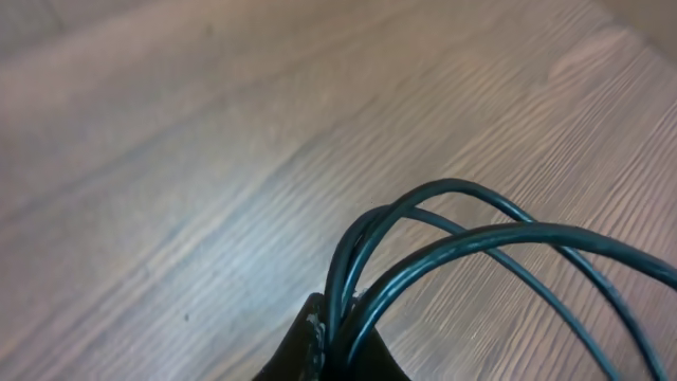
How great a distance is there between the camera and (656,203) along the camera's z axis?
452 mm

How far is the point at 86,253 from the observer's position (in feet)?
0.951

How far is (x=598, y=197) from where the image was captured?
0.435 metres

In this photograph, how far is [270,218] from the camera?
0.335 metres

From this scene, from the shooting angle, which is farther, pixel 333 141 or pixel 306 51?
pixel 306 51

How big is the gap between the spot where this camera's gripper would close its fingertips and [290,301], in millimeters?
229

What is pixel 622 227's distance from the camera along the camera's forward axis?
16.76 inches

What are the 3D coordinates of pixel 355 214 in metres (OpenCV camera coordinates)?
(0.017, 0.024, 0.356)

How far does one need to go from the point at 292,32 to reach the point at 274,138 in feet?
0.513

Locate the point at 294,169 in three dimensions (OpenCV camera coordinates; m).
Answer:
(-0.047, -0.022, 0.361)

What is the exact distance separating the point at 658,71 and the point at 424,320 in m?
0.603

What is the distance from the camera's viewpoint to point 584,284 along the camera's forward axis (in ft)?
1.255

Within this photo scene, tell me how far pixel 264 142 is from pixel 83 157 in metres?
0.169

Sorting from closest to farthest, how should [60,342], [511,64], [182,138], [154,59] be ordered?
[60,342] < [182,138] < [154,59] < [511,64]

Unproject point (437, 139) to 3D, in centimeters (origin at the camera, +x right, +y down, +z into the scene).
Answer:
(11.8, -6.3, 41.6)

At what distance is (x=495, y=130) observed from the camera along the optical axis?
1.447 ft

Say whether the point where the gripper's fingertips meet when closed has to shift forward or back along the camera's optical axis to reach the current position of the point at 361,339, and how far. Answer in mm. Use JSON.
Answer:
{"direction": "back", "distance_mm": 26}

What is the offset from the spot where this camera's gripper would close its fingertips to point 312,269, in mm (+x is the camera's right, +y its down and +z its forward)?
(-25, 40, 230)

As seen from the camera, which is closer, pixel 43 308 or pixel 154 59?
pixel 43 308

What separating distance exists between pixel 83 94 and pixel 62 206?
12.0cm

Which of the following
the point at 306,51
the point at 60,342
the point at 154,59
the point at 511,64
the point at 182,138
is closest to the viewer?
the point at 60,342

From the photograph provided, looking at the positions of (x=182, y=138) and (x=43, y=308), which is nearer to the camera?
(x=43, y=308)

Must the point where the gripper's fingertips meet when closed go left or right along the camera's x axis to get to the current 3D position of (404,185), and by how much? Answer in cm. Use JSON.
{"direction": "right", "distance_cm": 7.3}

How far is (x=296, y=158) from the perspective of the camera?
36.6cm

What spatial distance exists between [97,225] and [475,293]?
364mm

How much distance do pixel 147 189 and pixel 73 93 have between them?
132mm

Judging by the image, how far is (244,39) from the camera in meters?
0.411
